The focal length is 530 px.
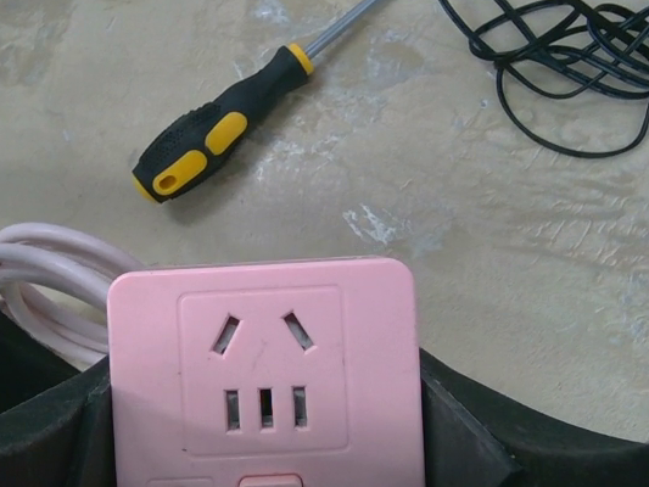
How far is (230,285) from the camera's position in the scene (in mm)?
98

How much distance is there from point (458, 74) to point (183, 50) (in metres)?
0.15

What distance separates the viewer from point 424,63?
0.25 meters

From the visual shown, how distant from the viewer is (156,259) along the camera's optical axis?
0.27 metres

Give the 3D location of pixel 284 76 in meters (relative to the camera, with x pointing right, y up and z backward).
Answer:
(-0.019, 0.078, -0.249)

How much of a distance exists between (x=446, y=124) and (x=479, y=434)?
7.11 inches

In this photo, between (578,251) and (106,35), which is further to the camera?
(106,35)

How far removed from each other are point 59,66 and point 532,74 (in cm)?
26.8

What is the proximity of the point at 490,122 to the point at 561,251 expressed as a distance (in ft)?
0.20

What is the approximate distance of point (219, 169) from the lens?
26.6cm

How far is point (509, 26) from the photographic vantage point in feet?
0.79

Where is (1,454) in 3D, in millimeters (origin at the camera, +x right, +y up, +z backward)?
(-39, -25, -60)

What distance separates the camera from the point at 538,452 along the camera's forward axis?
0.07 metres

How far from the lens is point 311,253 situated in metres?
0.24

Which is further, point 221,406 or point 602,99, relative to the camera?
point 602,99

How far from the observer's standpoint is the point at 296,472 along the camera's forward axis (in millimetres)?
96

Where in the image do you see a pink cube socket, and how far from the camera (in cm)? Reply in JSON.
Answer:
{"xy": [263, 393], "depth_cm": 9.8}

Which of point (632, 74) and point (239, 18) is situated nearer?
point (632, 74)

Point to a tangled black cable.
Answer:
(605,52)
